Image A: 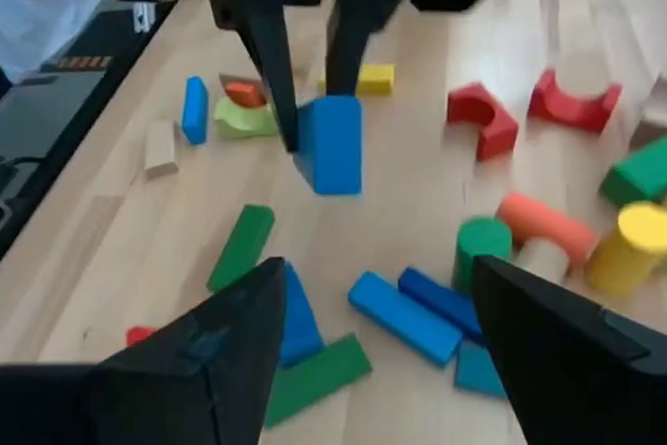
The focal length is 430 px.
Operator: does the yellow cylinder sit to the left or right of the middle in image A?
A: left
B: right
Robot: B
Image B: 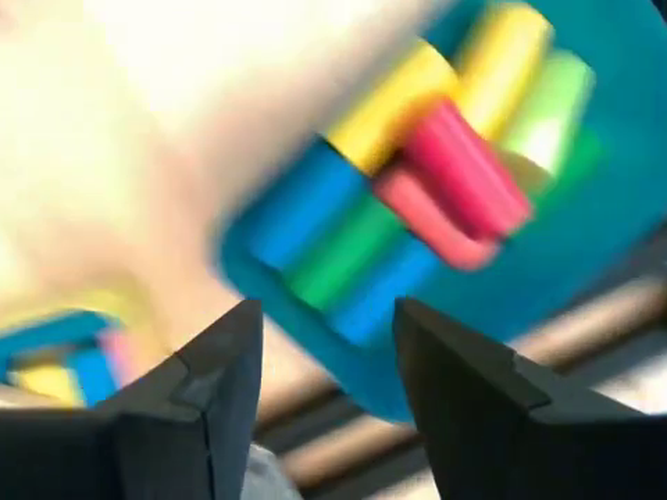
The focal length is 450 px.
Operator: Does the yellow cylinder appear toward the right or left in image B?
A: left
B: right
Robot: B
